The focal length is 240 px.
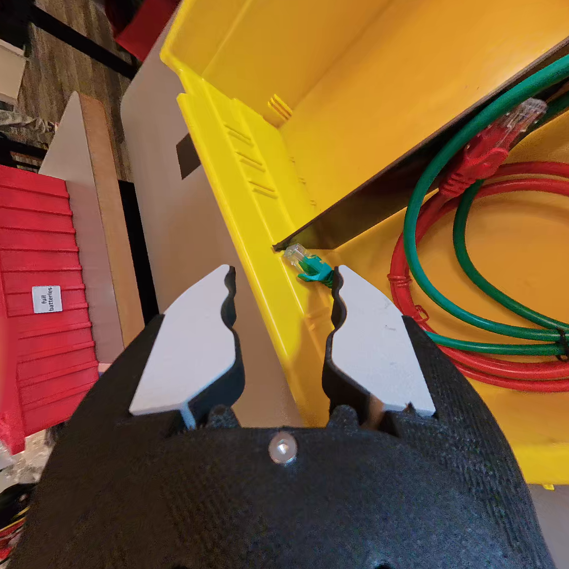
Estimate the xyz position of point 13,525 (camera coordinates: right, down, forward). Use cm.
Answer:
(-285.3, 253.2, 251.1)

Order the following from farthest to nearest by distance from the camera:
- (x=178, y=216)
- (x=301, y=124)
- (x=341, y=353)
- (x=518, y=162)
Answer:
1. (x=178, y=216)
2. (x=301, y=124)
3. (x=518, y=162)
4. (x=341, y=353)

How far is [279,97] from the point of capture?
0.659 ft

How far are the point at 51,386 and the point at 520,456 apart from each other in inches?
19.70

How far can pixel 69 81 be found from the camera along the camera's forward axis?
242.3 cm

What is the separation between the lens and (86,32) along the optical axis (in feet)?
6.883

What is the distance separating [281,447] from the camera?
0.172ft

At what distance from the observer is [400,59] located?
0.533 feet

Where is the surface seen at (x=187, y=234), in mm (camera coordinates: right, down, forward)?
(-129, -67, 318)

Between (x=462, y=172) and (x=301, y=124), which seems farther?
(x=301, y=124)

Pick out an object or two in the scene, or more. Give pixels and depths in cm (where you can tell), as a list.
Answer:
- red cord (492, 372)
- red bin (43, 308): 34.9 cm
- dark divider (385, 191): 12.2 cm
- desk (184, 231): 32.2 cm
- green cord (420, 279)
- yellow bin (268, 246): 14.1 cm

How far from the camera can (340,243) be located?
0.181m

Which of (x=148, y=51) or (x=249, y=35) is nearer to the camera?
(x=249, y=35)

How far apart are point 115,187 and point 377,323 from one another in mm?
434

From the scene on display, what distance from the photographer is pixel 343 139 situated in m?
0.188

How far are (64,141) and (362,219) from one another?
531 mm

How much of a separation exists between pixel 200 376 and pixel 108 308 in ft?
1.201

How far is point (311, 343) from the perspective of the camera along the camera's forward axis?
0.434 ft
